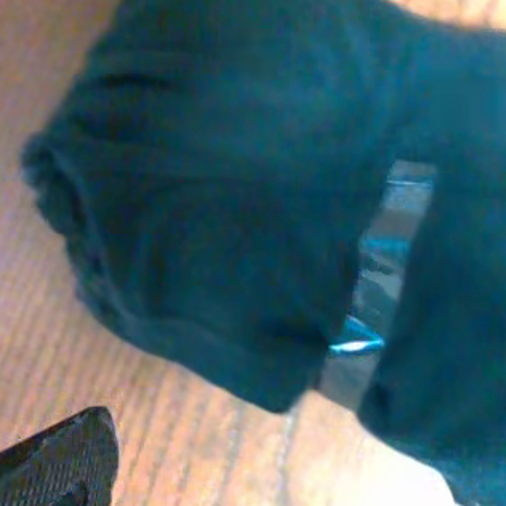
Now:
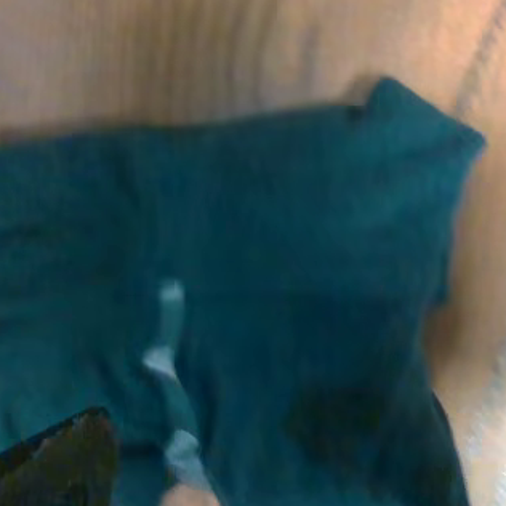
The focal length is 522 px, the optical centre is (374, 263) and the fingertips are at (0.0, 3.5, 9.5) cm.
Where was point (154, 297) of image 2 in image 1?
[385, 175]
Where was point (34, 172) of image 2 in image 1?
[257, 2]
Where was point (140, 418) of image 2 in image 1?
[320, 299]
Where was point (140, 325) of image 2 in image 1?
[359, 201]
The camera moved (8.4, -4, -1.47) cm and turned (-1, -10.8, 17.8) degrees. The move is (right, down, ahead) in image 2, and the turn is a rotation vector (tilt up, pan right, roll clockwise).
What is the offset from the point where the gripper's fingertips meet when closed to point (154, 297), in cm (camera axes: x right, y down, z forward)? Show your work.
In image 1: (385, 175)
Lens distortion: small
With the camera's turn undone = (385, 175) rotated by (1, 10.8, -17.8) degrees = (454, 150)
Parallax in x = 454 - 154 = 300 px
Pixels from centre = 454 - 374 = 80 px
Depth = (focal length * move right - pixels from centre * move ahead) / parallax = (522 * 8.4 - 80 * (-1.47)) / 300 = (4384.8 - (-117.6)) / 300 = 4502.4 / 300 = 15.0 cm
Right of the camera = (x - centre x) * depth / focal length = (154 - 374) * 15.0 / 522 = -6.3 cm
Down from the camera = (y - centre y) * depth / focal length = (297 - 263) * 15.0 / 522 = 1.0 cm
Offset = (right, down, depth) - fingertips = (-6.3, 1.0, 15.0) - (0.0, 3.5, 9.5) = (-6.3, -2.5, 5.5) cm
Is that point where the fingertips would close? no
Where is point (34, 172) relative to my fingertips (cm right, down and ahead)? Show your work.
In image 1: (257, 2)
Lens distortion: small
With the camera's turn undone = (257, 2) rotated by (1, 10.8, -17.8) degrees = (283, 33)
Parallax in x = 283 - 34 = 249 px
Pixels from centre = 283 - 374 = -91 px
Depth = (focal length * move right - pixels from centre * move ahead) / parallax = (522 * 8.4 - (-91) * (-1.47)) / 249 = (4384.8 - 133.77) / 249 = 4251.03 / 249 = 17.1 cm
Right of the camera ≈ -11.3 cm
Down from the camera ≈ -3.0 cm
Offset = (right, down, depth) - fingertips = (-11.3, -3.0, 17.1) - (0.0, 3.5, 9.5) = (-11.3, -6.5, 7.6) cm
Is that point where the fingertips would close? no
